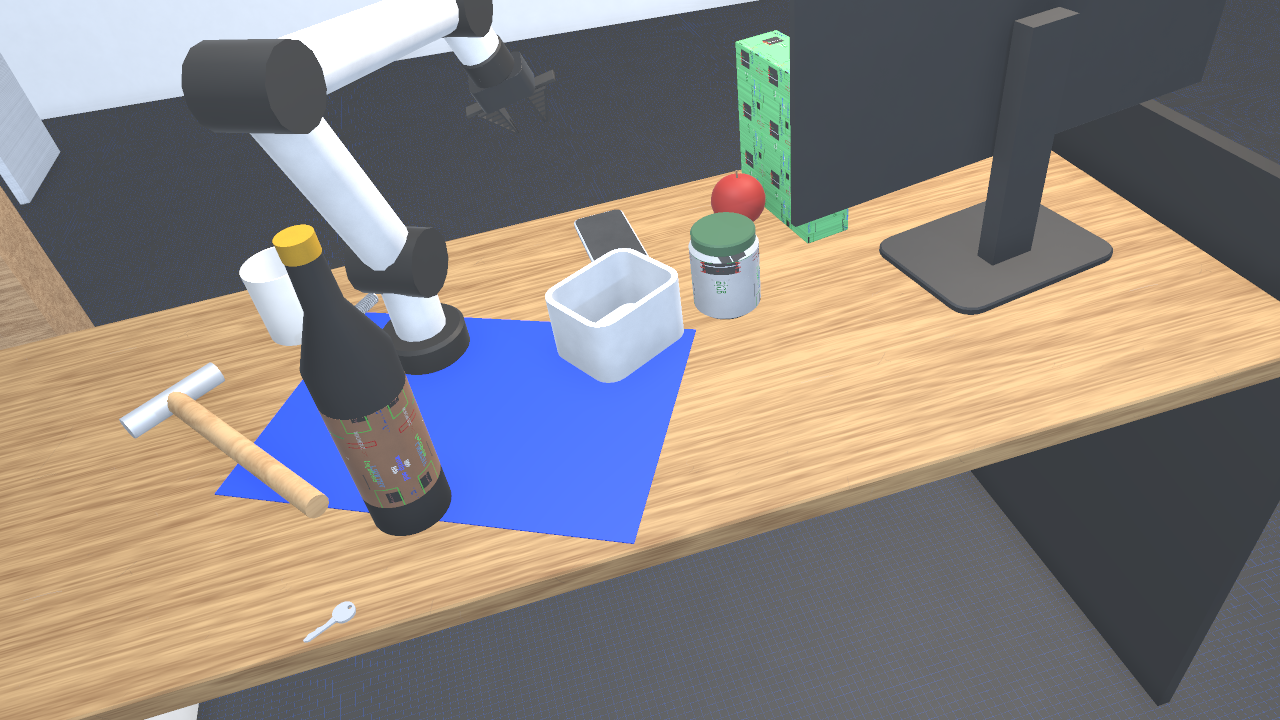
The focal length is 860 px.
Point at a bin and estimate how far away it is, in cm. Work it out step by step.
Location: (605, 300)
Opposite edges: (558, 351), (677, 277)
Size in pixels = sqrt((677 - 558)^2 + (351 - 277)^2) = 140 px
True size: about 15.4 cm
Depth = focal length * true size / size in pixels = 860 * 15.4 / 140 = 94.6 cm
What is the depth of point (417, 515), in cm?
77.9
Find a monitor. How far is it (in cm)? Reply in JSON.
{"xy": [970, 105], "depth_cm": 86.6}
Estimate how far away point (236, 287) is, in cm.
249.4
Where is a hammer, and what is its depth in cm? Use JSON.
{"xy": [224, 437], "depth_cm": 88.8}
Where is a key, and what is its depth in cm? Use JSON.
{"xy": [337, 616], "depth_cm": 72.9}
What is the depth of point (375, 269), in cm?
89.0
